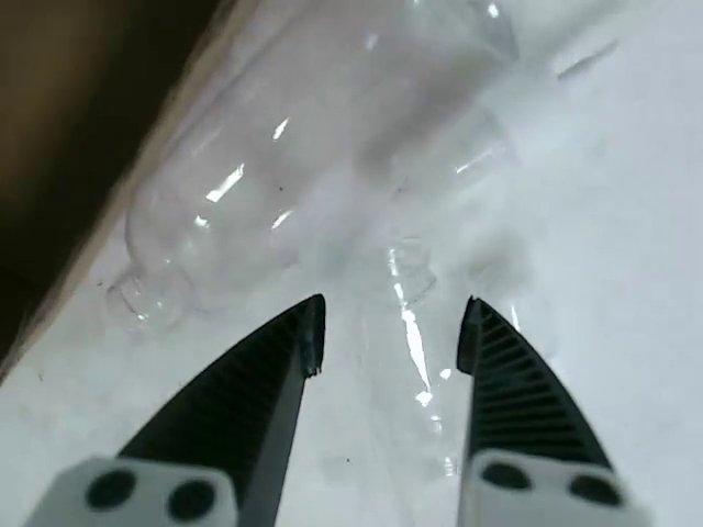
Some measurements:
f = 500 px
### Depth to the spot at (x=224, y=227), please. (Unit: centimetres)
roughly 15.2 cm

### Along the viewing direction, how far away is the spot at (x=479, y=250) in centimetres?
roughly 15.9 cm

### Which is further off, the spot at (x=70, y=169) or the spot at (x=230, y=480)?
the spot at (x=70, y=169)

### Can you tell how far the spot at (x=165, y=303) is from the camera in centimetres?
roughly 16.1 cm

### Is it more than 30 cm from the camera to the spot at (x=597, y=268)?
nope

